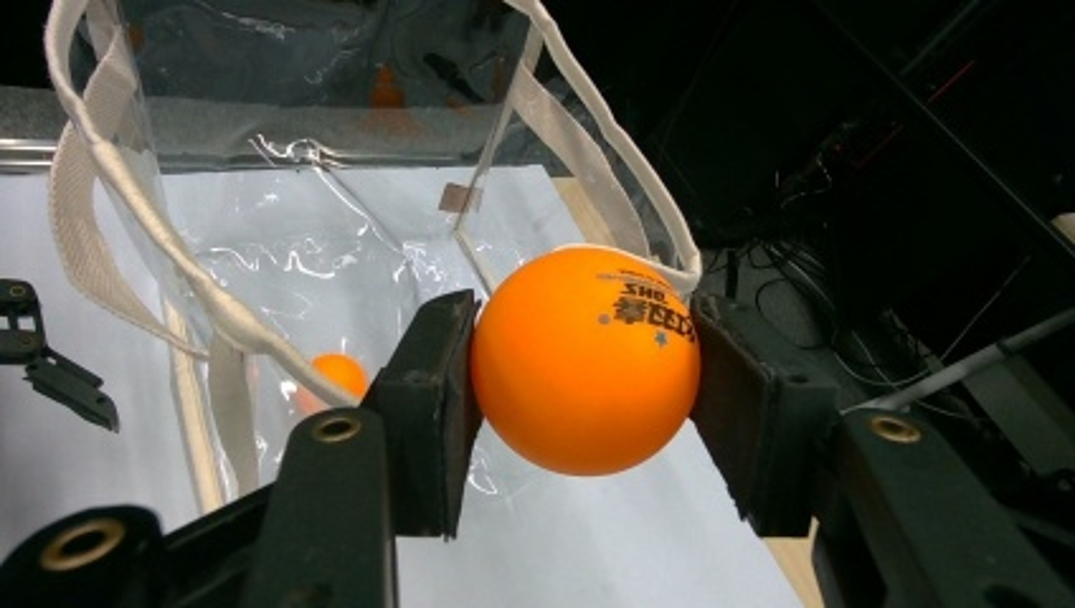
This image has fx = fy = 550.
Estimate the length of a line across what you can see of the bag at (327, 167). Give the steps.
Physical size ~ 24.0 cm
Edge pixels: (74, 282), (571, 58)
Size in pixels = sqrt((571 - 74)**2 + (282 - 58)**2) = 545 px
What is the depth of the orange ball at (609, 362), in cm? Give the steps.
Physical size ~ 3.7 cm
Edge pixels: (472, 362), (698, 362)
Size in pixels = 698 - 472 = 226 px
Depth = focal length * physical size / size in pixels = 550 * 3.7 / 226 = 9.0 cm
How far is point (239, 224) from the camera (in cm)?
39.4
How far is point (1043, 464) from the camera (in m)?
1.198
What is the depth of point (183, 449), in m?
0.305
